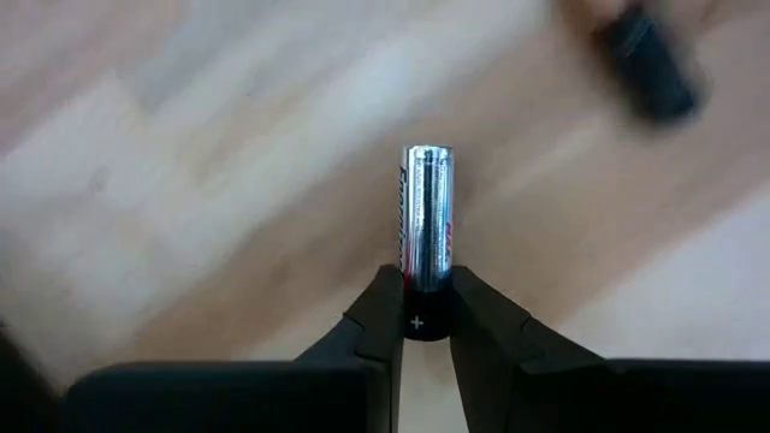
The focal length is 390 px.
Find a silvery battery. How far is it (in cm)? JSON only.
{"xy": [427, 209], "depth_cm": 8.9}
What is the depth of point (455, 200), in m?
0.098
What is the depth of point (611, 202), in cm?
9.6
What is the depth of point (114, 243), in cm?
10.5
